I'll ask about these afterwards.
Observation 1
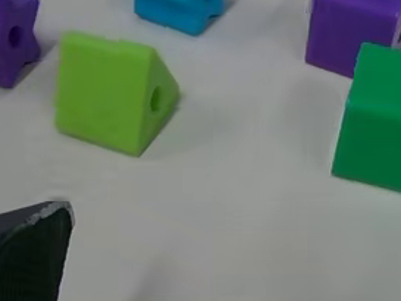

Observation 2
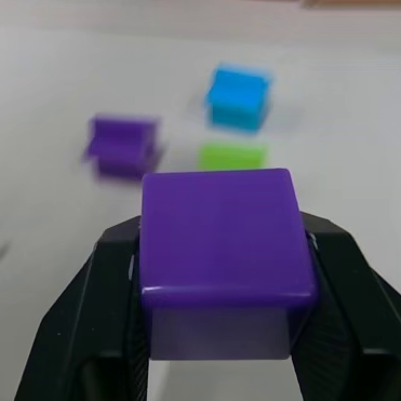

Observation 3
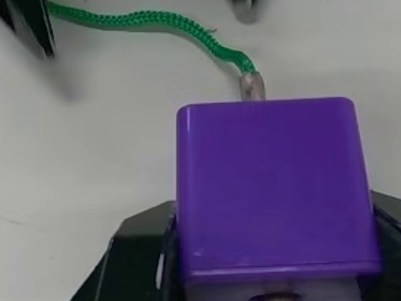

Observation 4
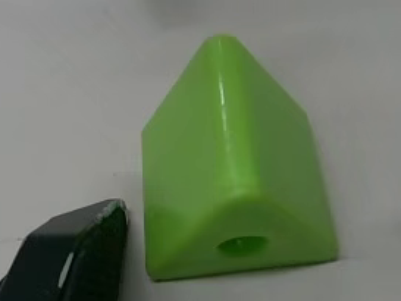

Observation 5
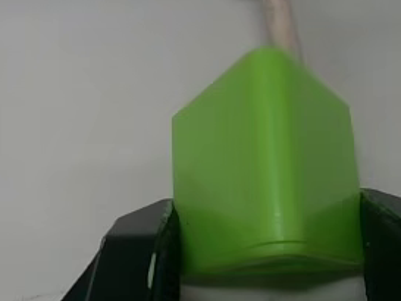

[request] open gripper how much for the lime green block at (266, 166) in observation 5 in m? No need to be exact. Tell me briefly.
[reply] About 0.03 meters.
